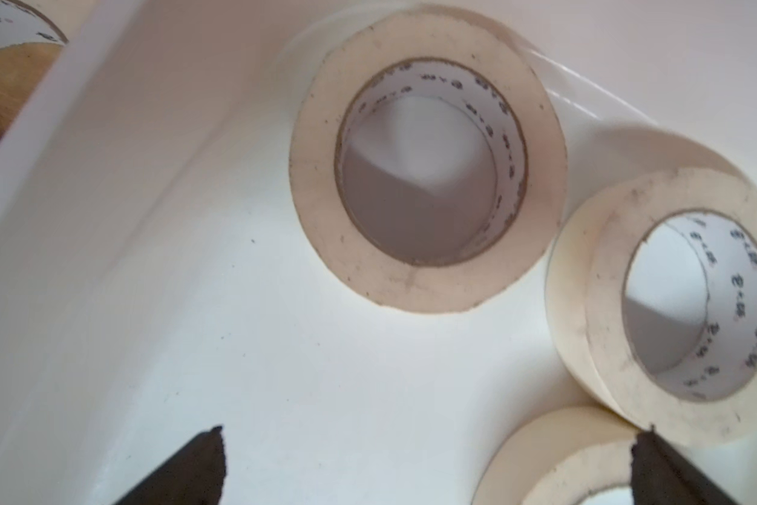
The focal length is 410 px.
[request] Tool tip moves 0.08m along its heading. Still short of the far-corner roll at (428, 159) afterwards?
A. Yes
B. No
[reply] A.
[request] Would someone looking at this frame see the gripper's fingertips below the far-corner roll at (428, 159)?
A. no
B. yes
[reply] B.
